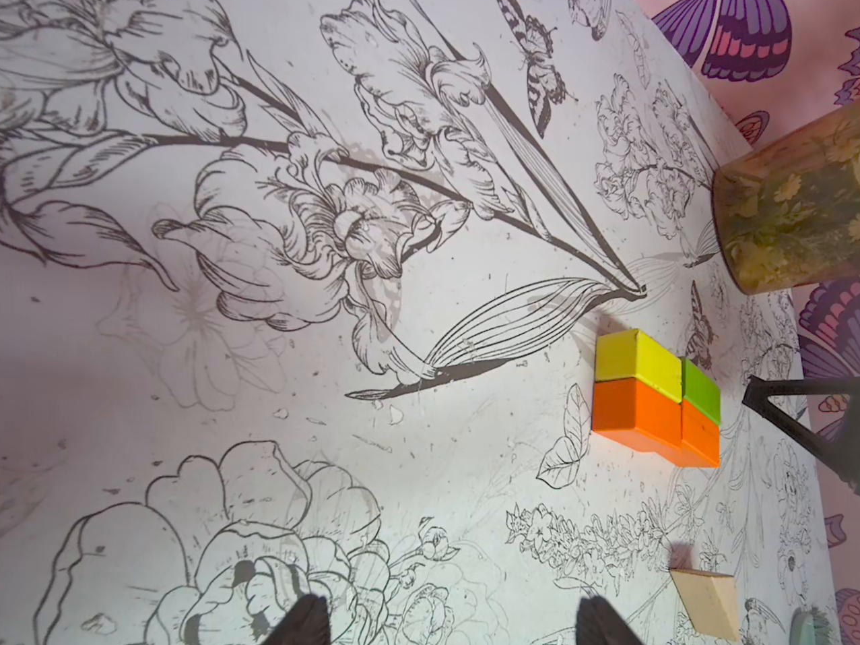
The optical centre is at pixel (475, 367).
Hey, could you tell me where the tan triangle sits relative to the gripper camera? Give me x, y, z in centimetres, with the axes defined as x forward, y right, z down.

(31.2, 17.4, 14.9)

